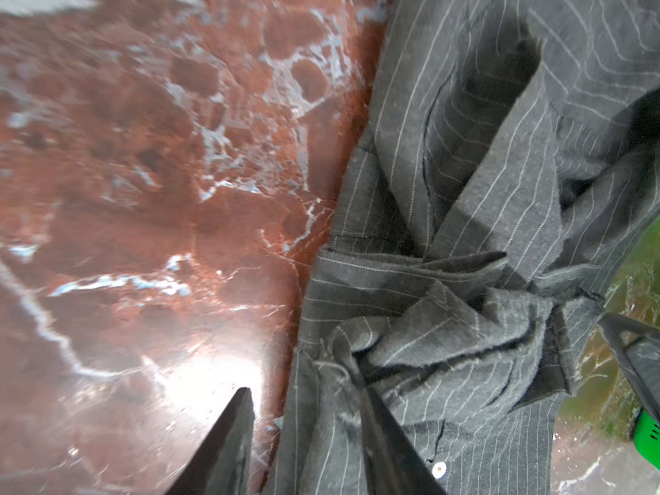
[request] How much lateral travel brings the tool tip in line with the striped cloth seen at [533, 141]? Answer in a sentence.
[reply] The left/right displacement of the striped cloth relative to the tool tip is 118 mm right.
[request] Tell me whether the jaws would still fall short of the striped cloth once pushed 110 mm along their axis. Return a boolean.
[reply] False
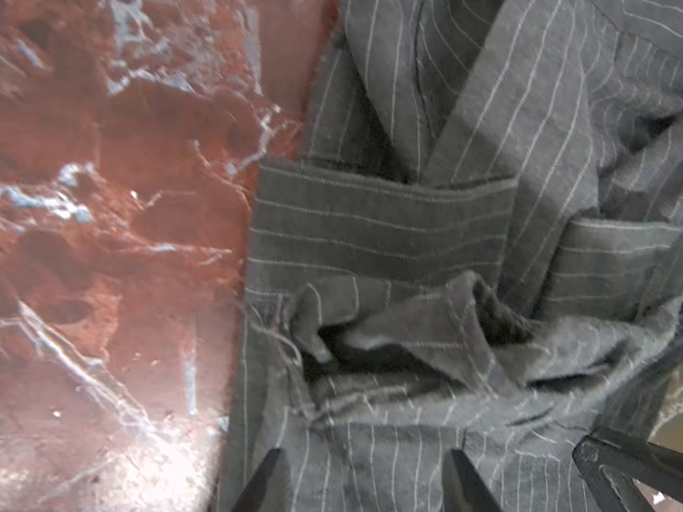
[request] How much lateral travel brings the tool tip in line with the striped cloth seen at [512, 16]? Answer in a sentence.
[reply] The left/right displacement of the striped cloth relative to the tool tip is 58 mm right.
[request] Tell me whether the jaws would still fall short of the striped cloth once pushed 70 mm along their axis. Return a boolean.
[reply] True
